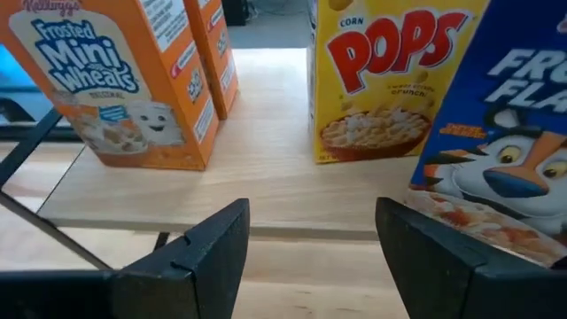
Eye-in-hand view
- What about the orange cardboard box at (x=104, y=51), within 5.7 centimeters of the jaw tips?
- no
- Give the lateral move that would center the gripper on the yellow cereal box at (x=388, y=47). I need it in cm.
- About 3.5 centimeters to the right.
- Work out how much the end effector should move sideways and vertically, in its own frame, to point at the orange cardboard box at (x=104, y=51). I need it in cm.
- Move 9.2 centimeters to the left and 5.6 centimeters up.
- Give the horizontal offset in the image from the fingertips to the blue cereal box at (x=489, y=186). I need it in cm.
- 7.7 centimeters to the right, more or less.
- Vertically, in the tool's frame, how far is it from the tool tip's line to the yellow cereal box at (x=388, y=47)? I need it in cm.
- Approximately 5.8 centimeters up.
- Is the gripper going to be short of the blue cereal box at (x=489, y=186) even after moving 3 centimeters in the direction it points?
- no
